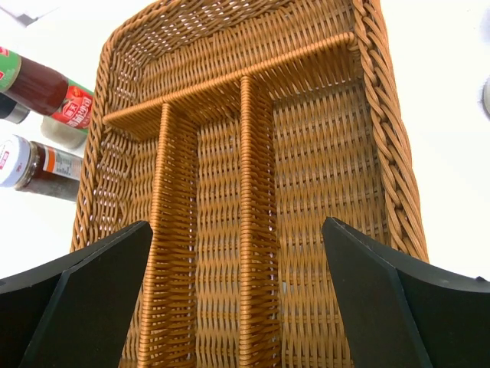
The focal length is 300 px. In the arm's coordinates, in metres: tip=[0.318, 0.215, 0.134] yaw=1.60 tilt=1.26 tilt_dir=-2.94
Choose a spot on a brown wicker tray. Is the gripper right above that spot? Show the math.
Brown wicker tray: at (247, 124)
Where the gripper would land: (303, 250)
Error right in the image ≈ -0.018 m
Error up in the image ≈ 0.089 m
Image right, in the arm's axes = (cos(yaw), sin(yaw)) = (cos(1.60), sin(1.60)) = (-0.029, 1.000)
Image up, in the arm's axes = (-sin(yaw), cos(yaw)) = (-1.000, -0.029)
Move = error right × image right + error up × image up = -0.018 × (-0.029, 1.000) + 0.089 × (-1.000, -0.029) = (-0.088, -0.021) m
Goal = tip + move = (0.318, 0.215) + (-0.088, -0.021) = (0.230, 0.194) m
Distance to move = √((-0.088)² + (-0.021)²) = 0.090 m
Lined up (within 0.02 m)? 0.090 ≥ 0.02, so no
